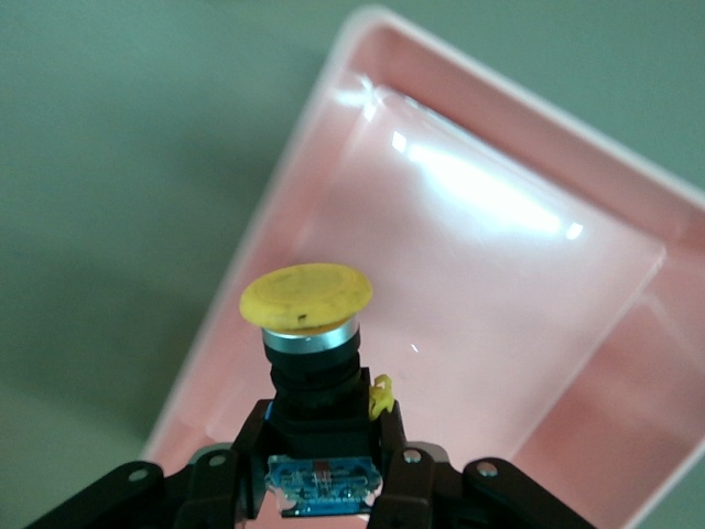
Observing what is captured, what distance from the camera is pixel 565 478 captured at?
26.2 cm

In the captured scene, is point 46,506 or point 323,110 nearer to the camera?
point 323,110

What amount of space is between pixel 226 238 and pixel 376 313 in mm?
118

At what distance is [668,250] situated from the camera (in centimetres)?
26.4

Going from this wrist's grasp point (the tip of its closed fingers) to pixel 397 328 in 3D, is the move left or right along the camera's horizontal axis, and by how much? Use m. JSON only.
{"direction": "right", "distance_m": 0.041}

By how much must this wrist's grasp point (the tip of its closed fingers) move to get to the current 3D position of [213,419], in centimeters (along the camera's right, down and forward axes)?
(-10.2, 6.2, 17.4)

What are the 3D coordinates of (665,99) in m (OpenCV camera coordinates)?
(0.187, -0.100, 0.254)

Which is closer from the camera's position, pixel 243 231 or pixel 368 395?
pixel 368 395

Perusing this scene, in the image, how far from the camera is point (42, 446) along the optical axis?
36.1cm

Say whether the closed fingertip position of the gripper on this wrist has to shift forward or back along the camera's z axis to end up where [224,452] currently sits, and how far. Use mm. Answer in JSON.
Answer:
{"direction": "back", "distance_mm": 44}

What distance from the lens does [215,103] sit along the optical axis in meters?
0.280

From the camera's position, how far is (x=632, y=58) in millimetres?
251

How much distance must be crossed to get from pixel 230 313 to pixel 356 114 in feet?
0.490

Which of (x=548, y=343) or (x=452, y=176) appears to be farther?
(x=548, y=343)

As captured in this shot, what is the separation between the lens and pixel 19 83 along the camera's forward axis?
0.290 meters

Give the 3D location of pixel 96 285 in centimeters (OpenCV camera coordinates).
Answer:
(-19.6, 1.5, 32.1)

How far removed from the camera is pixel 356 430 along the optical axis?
0.127 meters

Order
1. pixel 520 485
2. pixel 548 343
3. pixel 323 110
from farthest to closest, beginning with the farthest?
pixel 548 343
pixel 323 110
pixel 520 485

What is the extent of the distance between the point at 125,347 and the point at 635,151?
1.262ft

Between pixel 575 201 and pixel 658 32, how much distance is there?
0.104m

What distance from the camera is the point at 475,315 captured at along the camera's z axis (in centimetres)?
29.5

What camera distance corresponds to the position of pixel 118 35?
0.276 m

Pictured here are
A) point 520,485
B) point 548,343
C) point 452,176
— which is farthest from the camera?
point 548,343

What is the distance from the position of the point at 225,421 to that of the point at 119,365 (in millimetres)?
95

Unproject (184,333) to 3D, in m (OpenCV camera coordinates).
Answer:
(-0.129, 0.051, 0.322)

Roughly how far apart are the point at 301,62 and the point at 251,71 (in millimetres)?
33

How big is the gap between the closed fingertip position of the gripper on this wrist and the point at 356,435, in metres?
0.040
